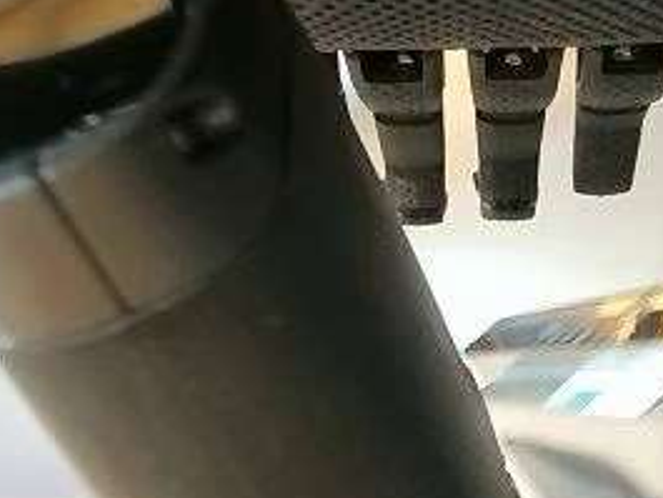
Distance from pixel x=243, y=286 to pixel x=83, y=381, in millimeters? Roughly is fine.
18 mm
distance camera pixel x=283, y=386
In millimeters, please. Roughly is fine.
67 mm
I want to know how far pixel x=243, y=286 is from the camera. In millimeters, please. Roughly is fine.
63 mm
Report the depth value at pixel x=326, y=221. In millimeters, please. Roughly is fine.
67 mm
